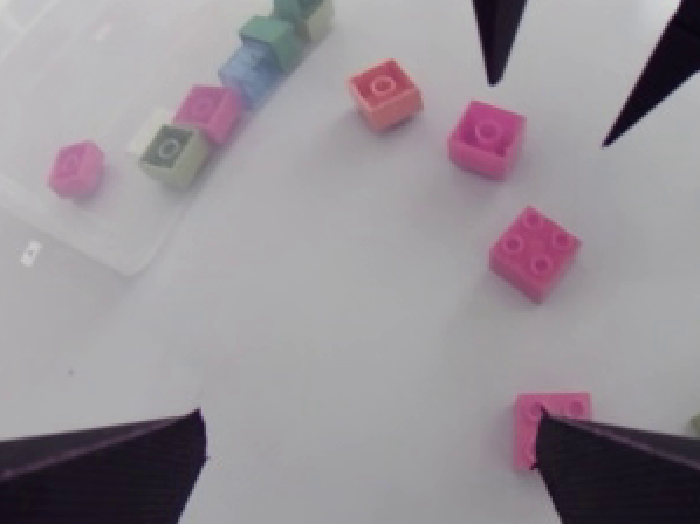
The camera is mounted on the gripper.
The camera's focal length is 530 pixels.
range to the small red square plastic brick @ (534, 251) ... 0.231 m
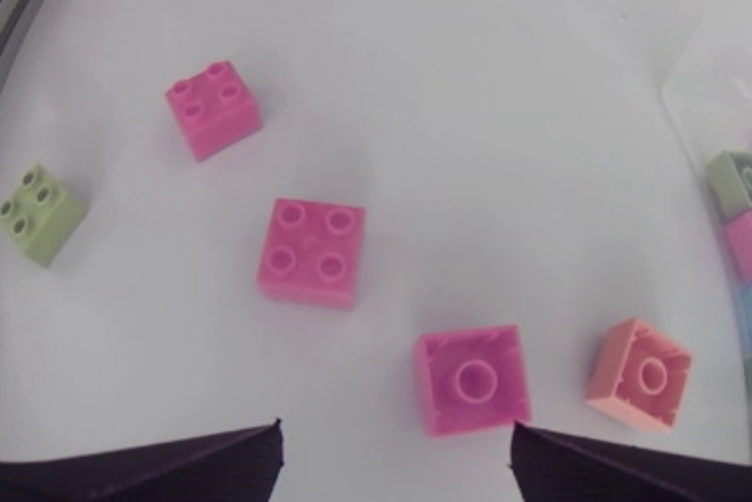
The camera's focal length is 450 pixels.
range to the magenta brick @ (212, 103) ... 0.151 m
